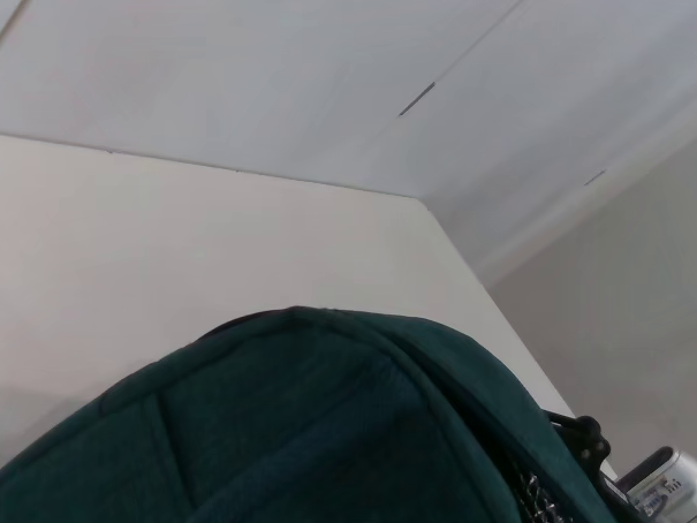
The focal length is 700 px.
depth separation the spot at pixel <142, 258> to the spot at pixel <682, 277>	112.5 cm
depth separation the spot at pixel <252, 17> to the spot at pixel <236, 160>	13.6 cm
depth separation the spot at pixel <84, 116> to the spot at pixel <643, 142>	83.0 cm
the spot at pixel <107, 304> depth (from camera)	39.6 cm
